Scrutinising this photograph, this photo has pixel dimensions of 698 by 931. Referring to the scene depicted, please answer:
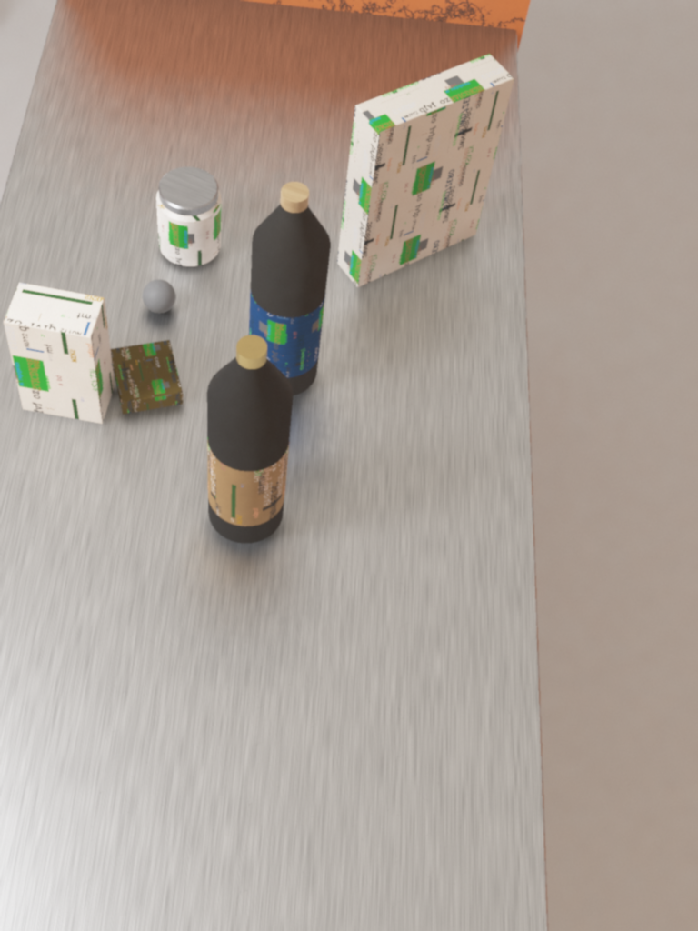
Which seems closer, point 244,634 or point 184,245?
point 244,634

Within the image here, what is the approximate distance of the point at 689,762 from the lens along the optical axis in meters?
2.126

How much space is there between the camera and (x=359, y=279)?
167.5cm

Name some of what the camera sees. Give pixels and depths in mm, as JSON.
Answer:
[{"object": "bottle", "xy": [290, 285], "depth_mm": 1404}]

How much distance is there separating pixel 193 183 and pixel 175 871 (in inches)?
33.21

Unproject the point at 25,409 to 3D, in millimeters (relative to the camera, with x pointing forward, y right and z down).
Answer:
(1535, -392, -68)

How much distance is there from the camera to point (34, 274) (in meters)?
1.652

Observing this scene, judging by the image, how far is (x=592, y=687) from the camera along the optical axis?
2.184m

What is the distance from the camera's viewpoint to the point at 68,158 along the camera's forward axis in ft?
5.807

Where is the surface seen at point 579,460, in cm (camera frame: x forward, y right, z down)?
(244.1, 44.5, -1.0)

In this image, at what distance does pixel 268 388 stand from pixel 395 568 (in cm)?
31.5

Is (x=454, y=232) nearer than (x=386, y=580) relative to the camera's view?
No

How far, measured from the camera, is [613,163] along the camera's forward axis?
114.10 inches

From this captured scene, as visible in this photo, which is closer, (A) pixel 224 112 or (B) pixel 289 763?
(B) pixel 289 763

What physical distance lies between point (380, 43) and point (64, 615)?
1061 mm

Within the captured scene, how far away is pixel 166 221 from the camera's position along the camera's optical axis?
1617mm

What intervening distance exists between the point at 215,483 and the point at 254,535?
0.322ft

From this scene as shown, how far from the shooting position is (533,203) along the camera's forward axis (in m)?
2.806
